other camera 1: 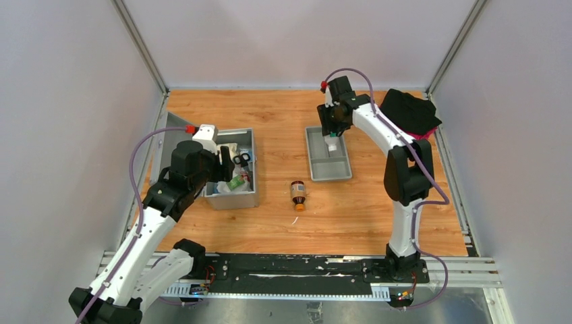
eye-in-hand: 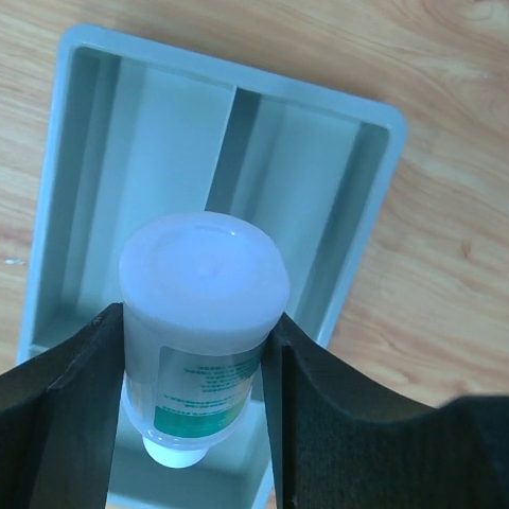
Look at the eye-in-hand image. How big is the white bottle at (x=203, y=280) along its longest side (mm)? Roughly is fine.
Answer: 72 mm.
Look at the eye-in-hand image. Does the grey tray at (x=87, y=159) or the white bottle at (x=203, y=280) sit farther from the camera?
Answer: The grey tray.
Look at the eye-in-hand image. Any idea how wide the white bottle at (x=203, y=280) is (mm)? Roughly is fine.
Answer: 39 mm.
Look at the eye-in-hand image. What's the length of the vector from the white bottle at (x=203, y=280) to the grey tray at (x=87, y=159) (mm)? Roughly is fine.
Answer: 135 mm.
